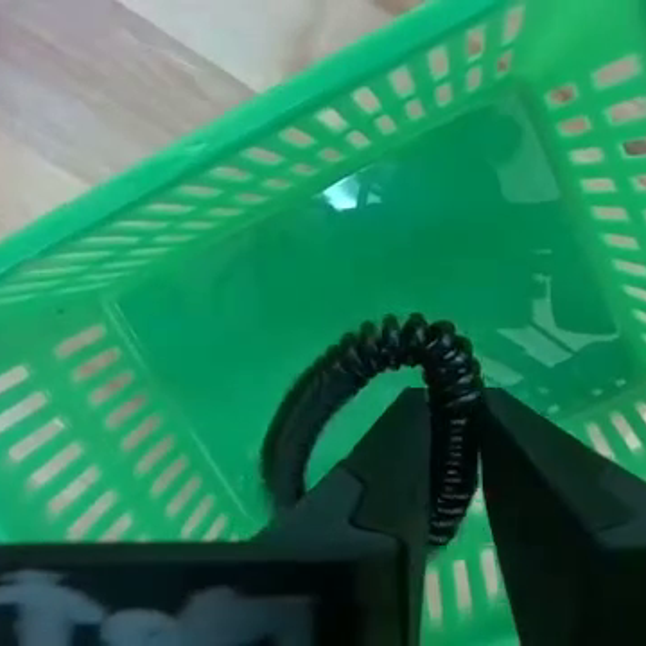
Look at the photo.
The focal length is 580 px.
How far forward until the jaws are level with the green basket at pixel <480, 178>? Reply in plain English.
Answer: Counting only the direction the gripper points, the green basket at pixel <480, 178> is ahead of the jaw tips by 2.0 inches.
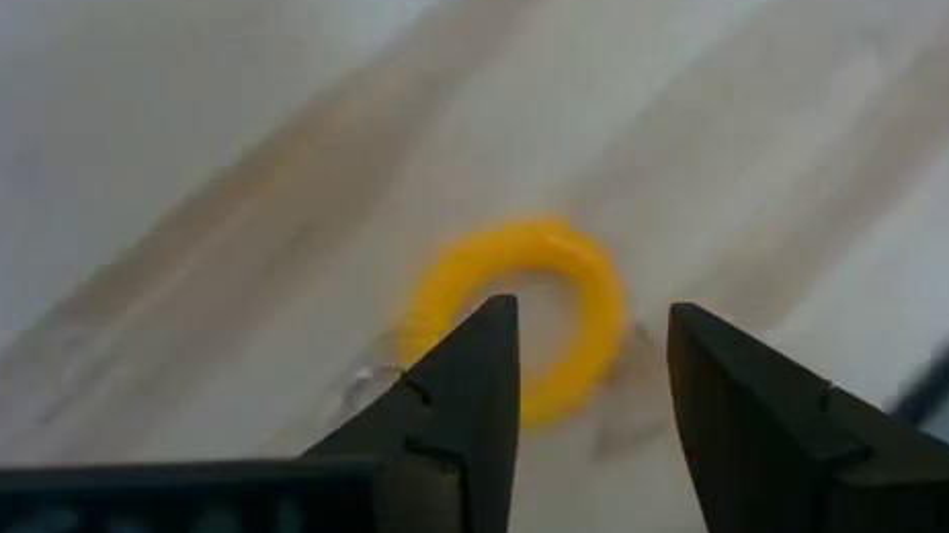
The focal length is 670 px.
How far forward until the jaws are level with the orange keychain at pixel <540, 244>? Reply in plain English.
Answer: Counting only the direction the gripper points, the orange keychain at pixel <540, 244> is ahead of the jaw tips by 1.7 inches.
